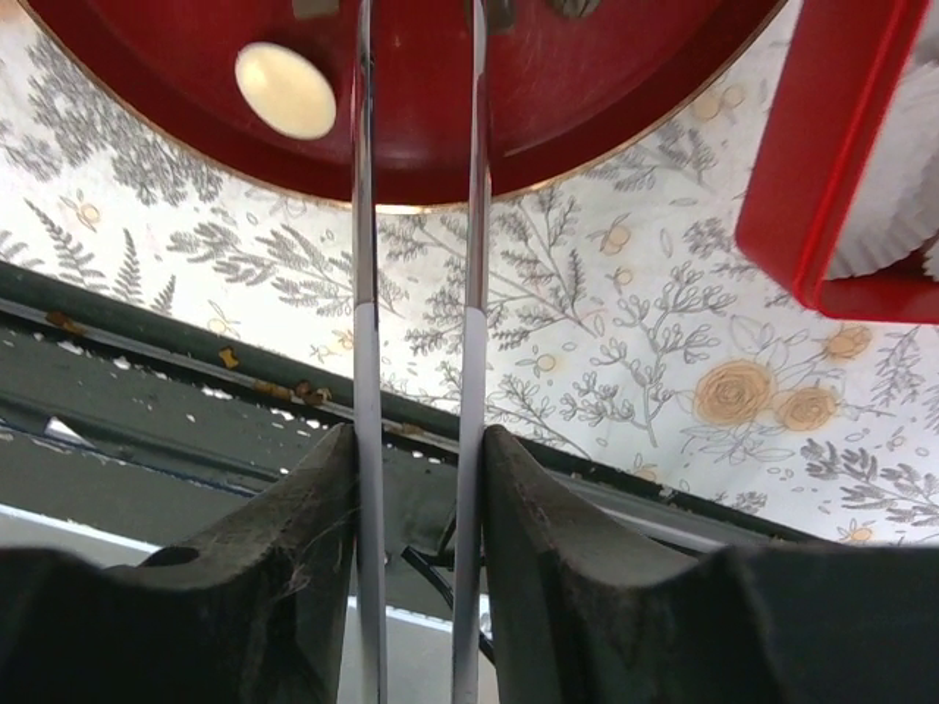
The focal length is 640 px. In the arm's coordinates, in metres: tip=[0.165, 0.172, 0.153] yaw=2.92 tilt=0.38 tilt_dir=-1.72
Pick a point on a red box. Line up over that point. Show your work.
Red box: pixel (854, 35)
Going straight down, the gripper lands at: (431, 238)
Gap right in the image ≈ 0.138 m
Gap up in the image ≈ 0.081 m
Image right, in the arm's axes = (cos(yaw), sin(yaw)) = (cos(2.92), sin(2.92)) = (-0.976, 0.220)
Image up, in the arm's axes = (-sin(yaw), cos(yaw)) = (-0.220, -0.976)
Move = gap right × image right + gap up × image up = 0.138 × (-0.976, 0.220) + 0.081 × (-0.220, -0.976) = (-0.153, -0.049) m
Target = tip + move = (0.165, 0.172) + (-0.153, -0.049) = (0.012, 0.123) m
Length of the move = √((-0.153)² + (-0.049)²) = 0.161 m
Lined up to begin with (within 0.02 m)? 0.161 ≥ 0.02, so no
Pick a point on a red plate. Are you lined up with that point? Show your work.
Red plate: pixel (592, 77)
Going straight down, the gripper lands at: (431, 238)
Gap right in the image ≈ 0.062 m
Gap up in the image ≈ 0.066 m
Image right, in the arm's axes = (cos(yaw), sin(yaw)) = (cos(2.92), sin(2.92)) = (-0.976, 0.220)
Image up, in the arm's axes = (-sin(yaw), cos(yaw)) = (-0.220, -0.976)
Move = gap right × image right + gap up × image up = 0.062 × (-0.976, 0.220) + 0.066 × (-0.220, -0.976) = (-0.075, -0.051) m
Target = tip + move = (0.165, 0.172) + (-0.075, -0.051) = (0.090, 0.121) m
Length of the move = √((-0.075)² + (-0.051)²) = 0.091 m
Lined up (within 0.02 m)? 0.091 ≥ 0.02, so no
